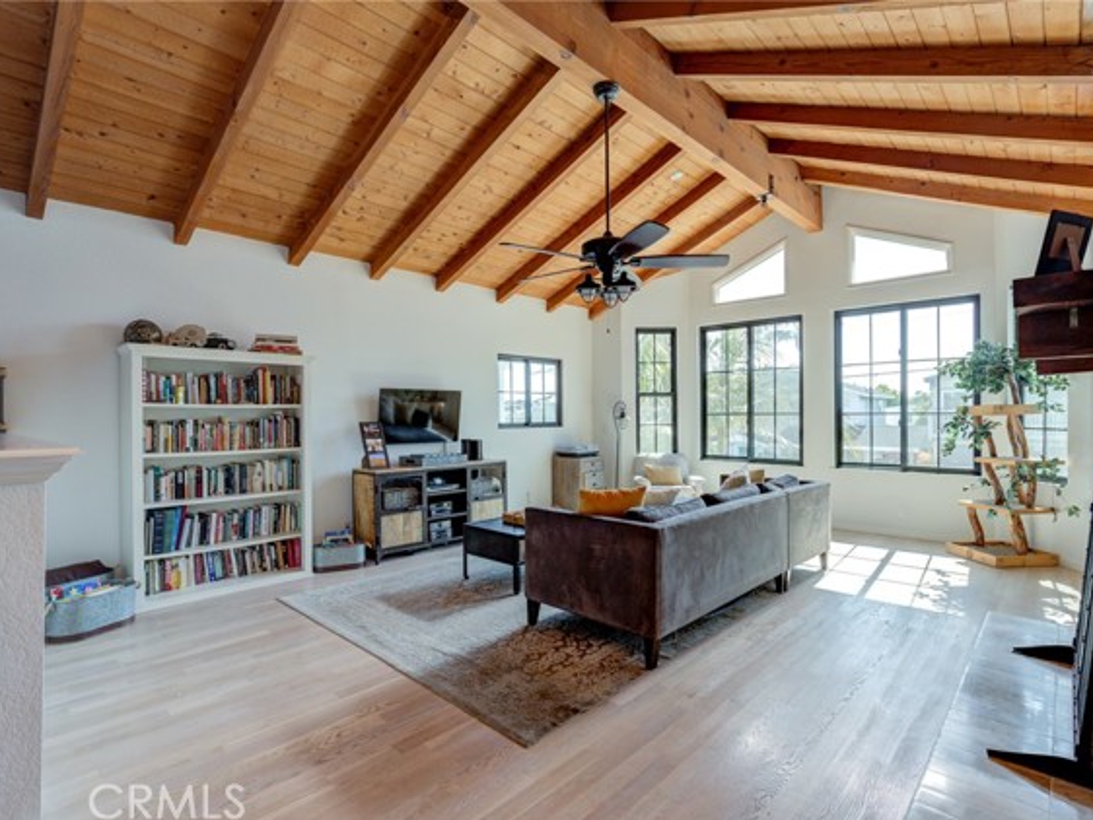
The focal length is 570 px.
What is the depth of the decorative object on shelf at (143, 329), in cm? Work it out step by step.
Endpoints: (123, 331), (163, 334)
True size: about 29.2 cm
Apparent size = sqrt((163 - 123)^2 + (334 - 331)^2) = 40 px
Depth = focal length * true size / apparent size = 570 * 29.2 / 40 = 416.1 cm
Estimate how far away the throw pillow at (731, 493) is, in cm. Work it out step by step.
Endpoints: (704, 500), (760, 488)
True size: about 38.6 cm
Apparent size = sqrt((760 - 704)^2 + (500 - 488)^2) = 57 px
Depth = focal length * true size / apparent size = 570 * 38.6 / 57 = 386.0 cm
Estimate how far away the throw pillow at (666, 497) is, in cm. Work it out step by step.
Endpoints: (644, 494), (690, 492)
True size: about 31.3 cm
Apparent size = sqrt((690 - 644)^2 + (494 - 492)^2) = 46 px
Depth = focal length * true size / apparent size = 570 * 31.3 / 46 = 387.8 cm
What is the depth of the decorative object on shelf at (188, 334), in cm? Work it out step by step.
Endpoints: (166, 333), (207, 336)
True size: about 30.1 cm
Apparent size = sqrt((207 - 166)^2 + (336 - 333)^2) = 41 px
Depth = focal length * true size / apparent size = 570 * 30.1 / 41 = 418.5 cm
